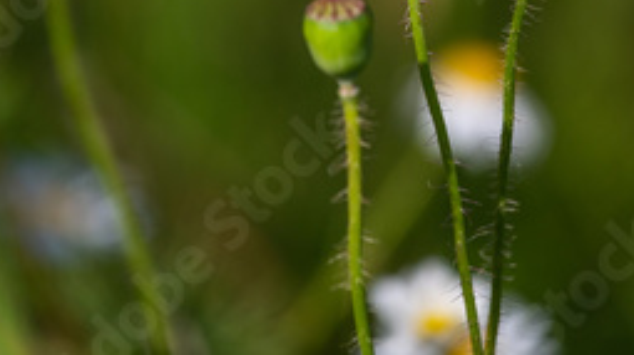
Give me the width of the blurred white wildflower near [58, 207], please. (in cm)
approx. 3.1 cm

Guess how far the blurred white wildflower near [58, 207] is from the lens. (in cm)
approx. 51.4 cm

